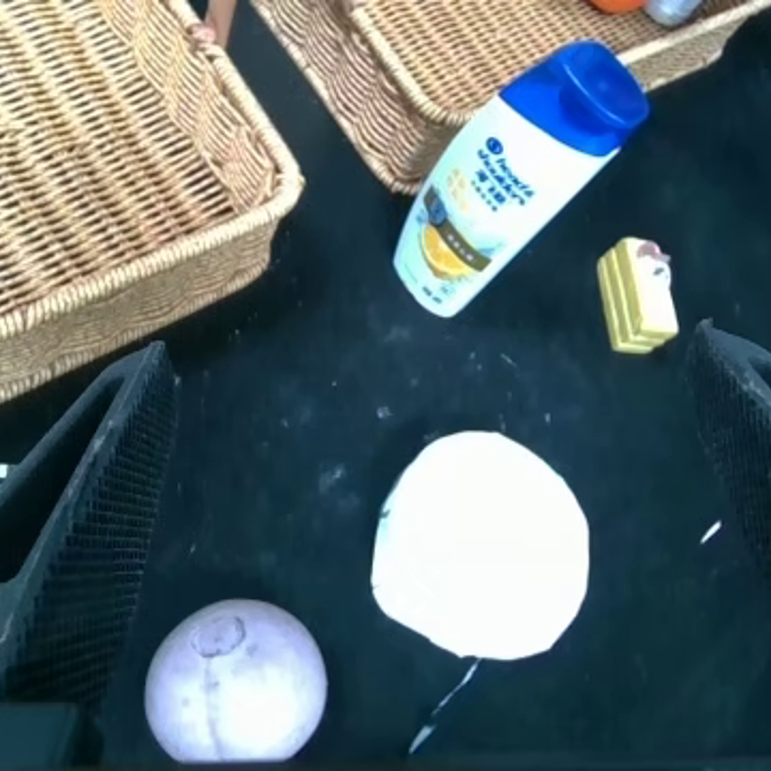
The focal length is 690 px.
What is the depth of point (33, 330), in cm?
26.3
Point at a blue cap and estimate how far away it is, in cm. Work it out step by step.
Position in the image: (581, 95)
Opposite edges: (543, 62), (621, 141)
Span in the image = sqrt((621 - 543)^2 + (141 - 62)^2) = 111 px
Actual span ≈ 4.5 cm
Distance from the camera = focal length * actual span / span in the image = 690 * 4.5 / 111 = 28.0 cm
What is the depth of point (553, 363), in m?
0.417
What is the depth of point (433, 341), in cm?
39.3
